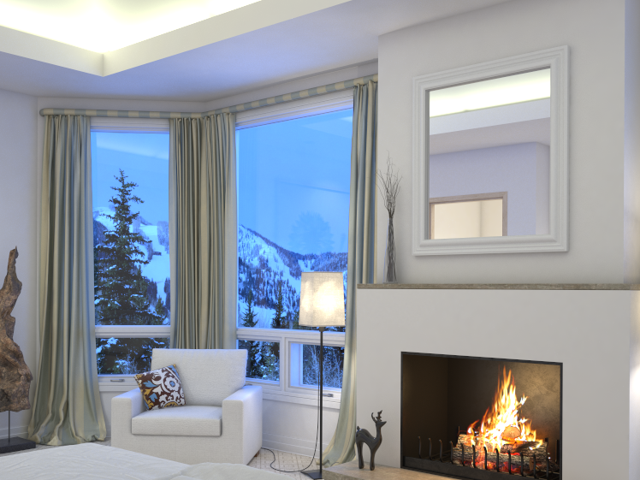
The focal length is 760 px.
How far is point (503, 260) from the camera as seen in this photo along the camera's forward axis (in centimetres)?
368

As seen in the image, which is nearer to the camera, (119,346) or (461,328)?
(461,328)

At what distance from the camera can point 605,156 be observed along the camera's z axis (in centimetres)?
339

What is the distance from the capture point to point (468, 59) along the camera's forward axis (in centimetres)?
387

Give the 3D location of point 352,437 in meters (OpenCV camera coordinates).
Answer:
(0.20, 1.20, 4.53)

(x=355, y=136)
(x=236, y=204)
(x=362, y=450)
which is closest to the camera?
(x=362, y=450)

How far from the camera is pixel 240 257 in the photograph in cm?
555

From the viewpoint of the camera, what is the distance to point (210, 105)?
573 cm

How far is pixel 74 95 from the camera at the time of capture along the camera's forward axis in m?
5.59

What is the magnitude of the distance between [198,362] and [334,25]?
2.25m

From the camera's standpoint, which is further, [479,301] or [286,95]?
[286,95]

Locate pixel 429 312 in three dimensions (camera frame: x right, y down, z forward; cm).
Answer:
(56, 37, 382)

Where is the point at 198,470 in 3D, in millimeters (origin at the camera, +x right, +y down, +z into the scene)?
(-362, 683, 2213)

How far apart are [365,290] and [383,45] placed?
135 cm

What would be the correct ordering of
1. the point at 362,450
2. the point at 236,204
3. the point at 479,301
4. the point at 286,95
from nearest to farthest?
1. the point at 479,301
2. the point at 362,450
3. the point at 286,95
4. the point at 236,204

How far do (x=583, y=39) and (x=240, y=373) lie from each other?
2.81 meters

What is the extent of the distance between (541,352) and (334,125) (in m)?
2.25

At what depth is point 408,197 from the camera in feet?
13.3

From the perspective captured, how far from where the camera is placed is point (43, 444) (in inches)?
207

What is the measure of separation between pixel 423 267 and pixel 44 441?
3092 millimetres

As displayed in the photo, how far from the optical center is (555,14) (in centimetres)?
359

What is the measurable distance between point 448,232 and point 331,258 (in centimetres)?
127

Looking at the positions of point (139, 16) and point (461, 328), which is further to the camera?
point (139, 16)
